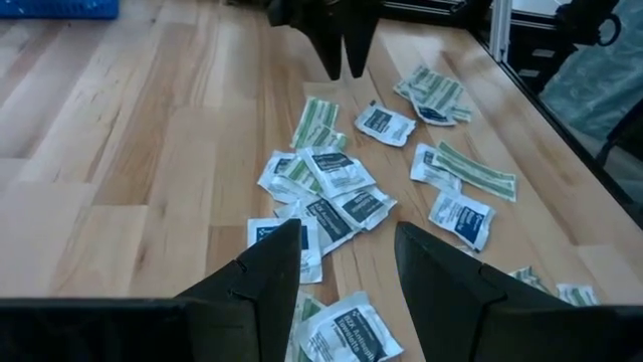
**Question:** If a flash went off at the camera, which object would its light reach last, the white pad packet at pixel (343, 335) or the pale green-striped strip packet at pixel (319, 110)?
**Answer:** the pale green-striped strip packet

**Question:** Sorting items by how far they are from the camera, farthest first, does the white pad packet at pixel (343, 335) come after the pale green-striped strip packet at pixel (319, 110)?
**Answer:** yes

